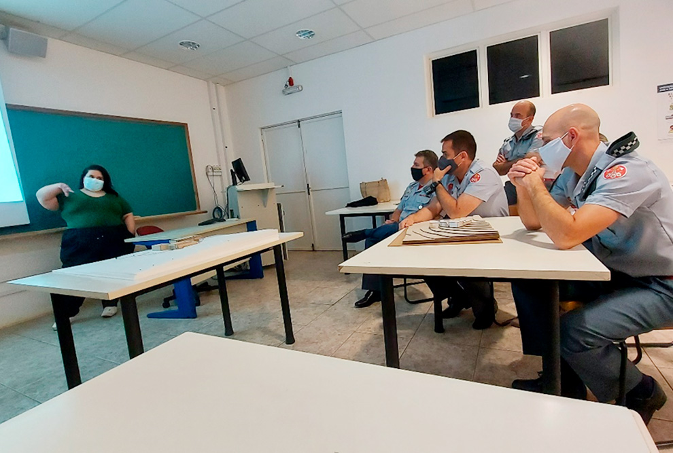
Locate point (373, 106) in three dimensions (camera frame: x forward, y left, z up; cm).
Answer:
(434, -49, 158)

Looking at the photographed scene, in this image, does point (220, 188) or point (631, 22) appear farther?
point (220, 188)

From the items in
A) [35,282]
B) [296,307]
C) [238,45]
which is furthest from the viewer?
[238,45]

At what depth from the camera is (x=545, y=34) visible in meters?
3.48

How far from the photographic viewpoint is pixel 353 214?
12.0 ft

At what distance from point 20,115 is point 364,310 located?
3611mm

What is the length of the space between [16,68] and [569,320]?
466 centimetres

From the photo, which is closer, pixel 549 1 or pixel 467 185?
pixel 467 185

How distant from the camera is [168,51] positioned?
3.88 m

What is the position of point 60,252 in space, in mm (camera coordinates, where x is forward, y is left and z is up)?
(3062, 2575, -241)

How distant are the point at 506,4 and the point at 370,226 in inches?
116

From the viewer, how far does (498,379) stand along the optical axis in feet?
5.08

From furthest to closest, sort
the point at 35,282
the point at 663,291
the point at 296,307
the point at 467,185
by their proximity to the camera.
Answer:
the point at 296,307 → the point at 467,185 → the point at 35,282 → the point at 663,291

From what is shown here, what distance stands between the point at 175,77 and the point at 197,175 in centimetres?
136

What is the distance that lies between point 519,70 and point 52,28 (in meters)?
4.80

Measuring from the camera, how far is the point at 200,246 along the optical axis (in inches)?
64.5

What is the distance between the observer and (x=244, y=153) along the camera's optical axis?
17.9 feet

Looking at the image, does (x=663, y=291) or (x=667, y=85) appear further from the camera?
(x=667, y=85)

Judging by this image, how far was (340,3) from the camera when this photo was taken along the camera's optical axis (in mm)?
3209

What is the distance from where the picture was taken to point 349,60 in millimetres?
4387

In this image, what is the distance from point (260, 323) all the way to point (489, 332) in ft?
5.25

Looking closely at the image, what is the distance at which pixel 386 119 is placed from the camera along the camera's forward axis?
429 cm

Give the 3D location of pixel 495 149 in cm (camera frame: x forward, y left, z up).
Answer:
(376, -182, 88)
